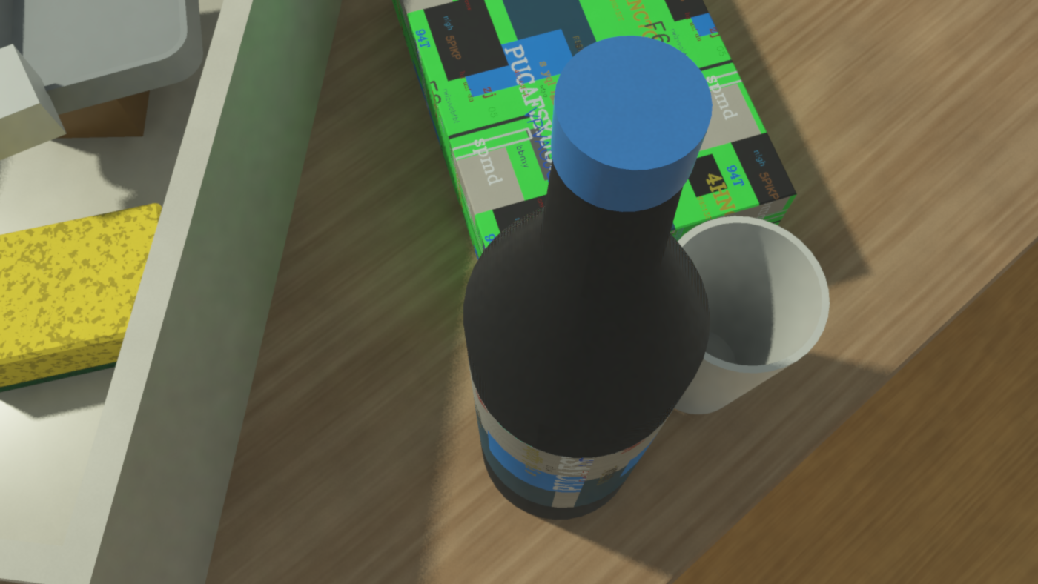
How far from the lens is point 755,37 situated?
21.38 inches

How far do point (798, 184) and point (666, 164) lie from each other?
36.5 cm

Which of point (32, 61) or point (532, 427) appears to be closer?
point (532, 427)

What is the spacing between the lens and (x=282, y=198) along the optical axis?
477 millimetres

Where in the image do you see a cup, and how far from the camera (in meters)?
[752,306], 0.428 meters

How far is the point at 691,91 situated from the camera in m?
0.173

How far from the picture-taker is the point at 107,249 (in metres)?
0.445

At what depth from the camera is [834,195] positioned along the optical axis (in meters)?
0.504

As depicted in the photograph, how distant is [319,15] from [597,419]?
1.114ft

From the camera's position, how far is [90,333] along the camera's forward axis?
42.9 cm

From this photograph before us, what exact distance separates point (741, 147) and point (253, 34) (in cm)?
23.7

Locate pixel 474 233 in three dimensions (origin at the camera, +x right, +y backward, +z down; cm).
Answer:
(-2.3, -46.3, -3.0)

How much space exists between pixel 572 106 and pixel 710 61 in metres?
0.319

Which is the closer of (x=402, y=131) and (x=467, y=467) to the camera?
(x=467, y=467)

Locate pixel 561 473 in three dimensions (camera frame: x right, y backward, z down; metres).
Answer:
(0.015, -0.325, 0.065)

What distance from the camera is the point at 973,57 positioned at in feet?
1.768

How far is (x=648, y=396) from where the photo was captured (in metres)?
0.259

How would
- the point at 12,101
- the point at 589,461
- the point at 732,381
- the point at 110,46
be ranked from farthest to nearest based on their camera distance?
the point at 110,46
the point at 12,101
the point at 732,381
the point at 589,461
